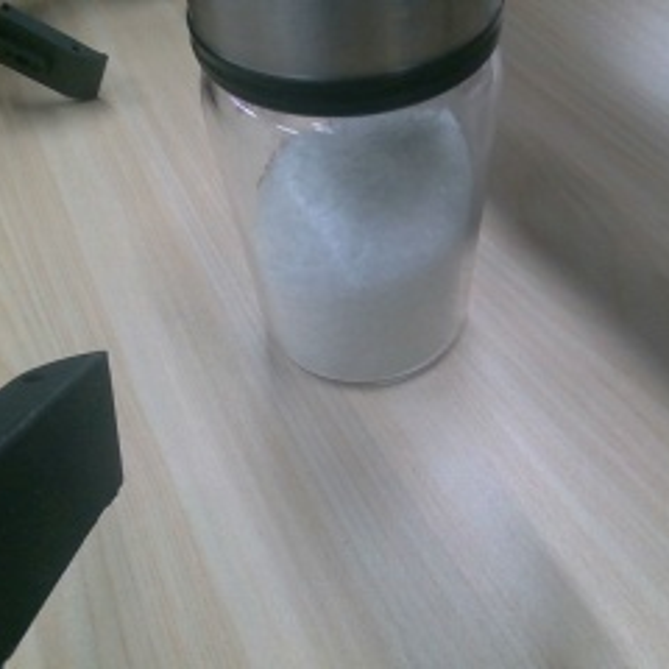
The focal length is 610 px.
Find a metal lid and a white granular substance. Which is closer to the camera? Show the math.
Metal lid: pixel (313, 57), depth ≈ 9.4 cm
White granular substance: pixel (366, 229), depth ≈ 12.1 cm
Depths: 9.4 < 12.1
Closer to the camera: metal lid
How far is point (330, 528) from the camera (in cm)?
14.0
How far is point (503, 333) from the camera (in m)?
0.173
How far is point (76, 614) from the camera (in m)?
0.129
